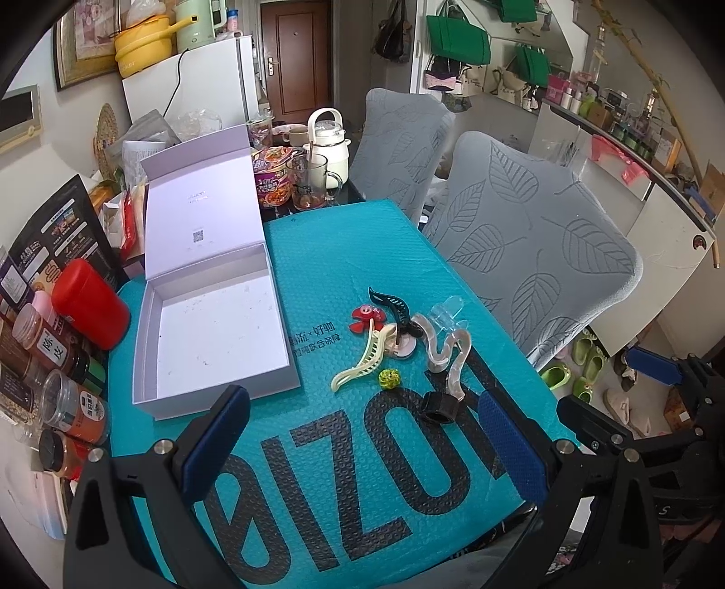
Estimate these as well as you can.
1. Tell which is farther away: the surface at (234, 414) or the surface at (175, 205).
the surface at (175, 205)
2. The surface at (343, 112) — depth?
approx. 298.5 cm
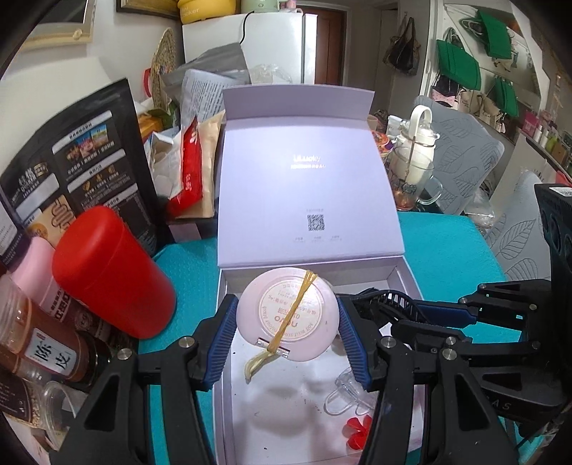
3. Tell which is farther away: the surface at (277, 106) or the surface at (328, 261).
the surface at (277, 106)
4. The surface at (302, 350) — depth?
approx. 10.1 cm
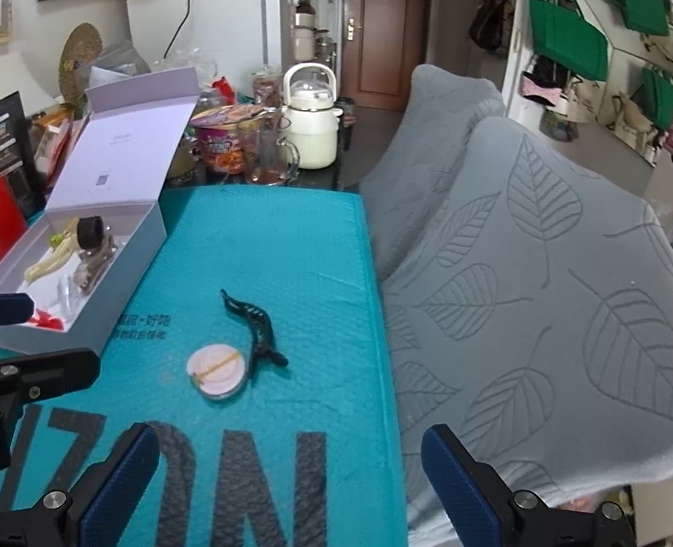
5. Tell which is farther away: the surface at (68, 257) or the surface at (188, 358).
the surface at (68, 257)
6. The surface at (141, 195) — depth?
approx. 39.8 cm
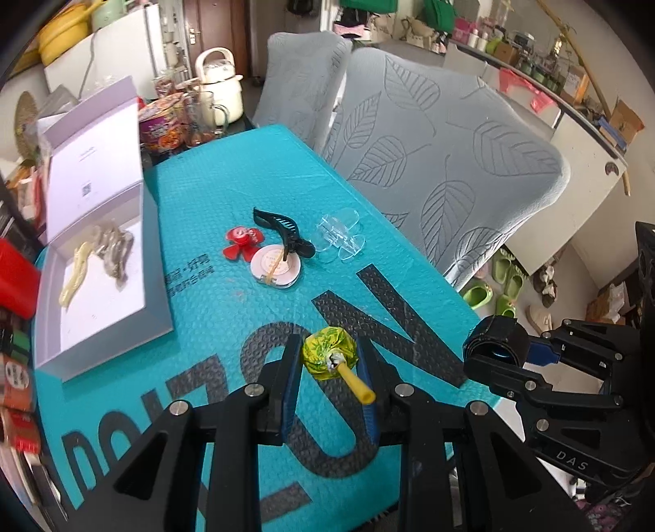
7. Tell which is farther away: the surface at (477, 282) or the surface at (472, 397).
the surface at (477, 282)
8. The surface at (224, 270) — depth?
approx. 27.5 cm
